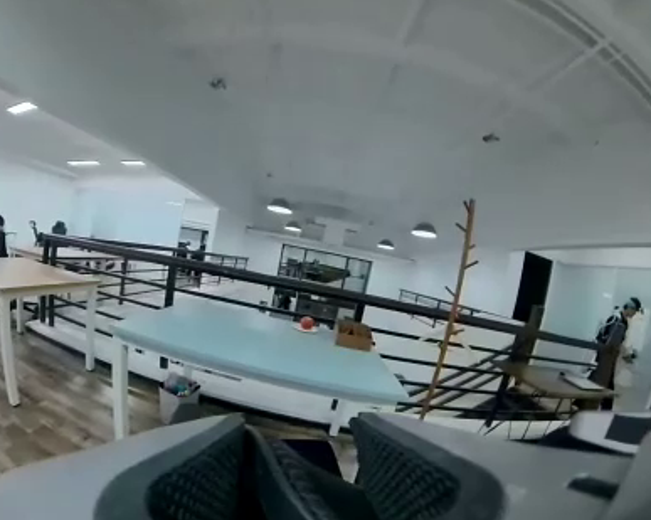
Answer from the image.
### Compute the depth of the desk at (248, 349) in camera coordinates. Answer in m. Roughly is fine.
1.0

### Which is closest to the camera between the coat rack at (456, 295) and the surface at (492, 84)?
coat rack at (456, 295)

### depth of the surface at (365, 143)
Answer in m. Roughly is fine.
4.5

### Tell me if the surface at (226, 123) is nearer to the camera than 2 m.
Nope.

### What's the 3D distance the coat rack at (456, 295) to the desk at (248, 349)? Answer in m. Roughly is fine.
1.2

